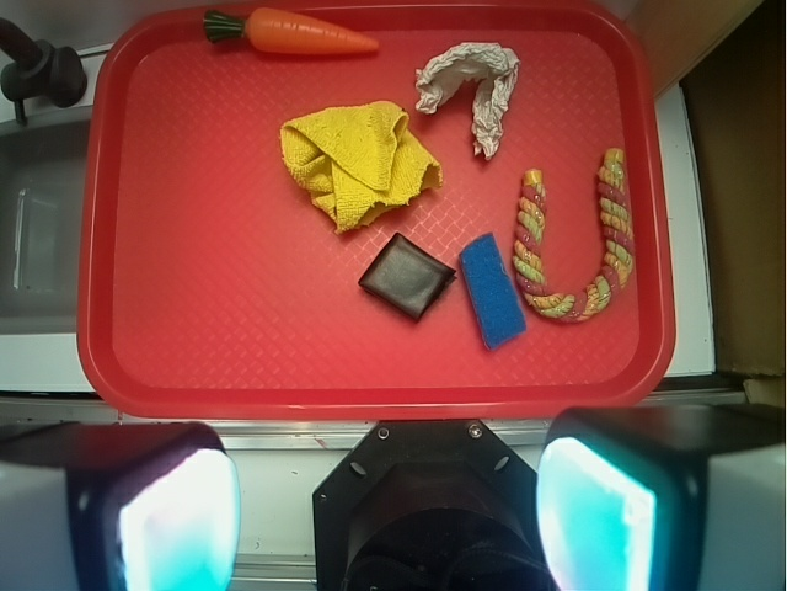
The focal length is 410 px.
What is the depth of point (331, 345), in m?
0.29
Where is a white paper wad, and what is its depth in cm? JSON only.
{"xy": [491, 101], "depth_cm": 26.9}
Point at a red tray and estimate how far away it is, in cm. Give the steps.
Position in the image: (223, 334)
Opposite edges: (84, 209), (664, 209)
Size in pixels = 664 − 84 = 580 px
Real size ≈ 42.1 cm
Depth = focal length × real size ÷ size in pixels = 410 × 42.1 ÷ 580 = 29.8 cm
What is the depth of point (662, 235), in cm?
27.1
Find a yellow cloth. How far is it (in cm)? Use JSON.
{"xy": [359, 164], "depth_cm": 26.4}
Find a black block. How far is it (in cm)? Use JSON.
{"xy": [406, 277], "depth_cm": 26.8}
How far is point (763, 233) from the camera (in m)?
0.24
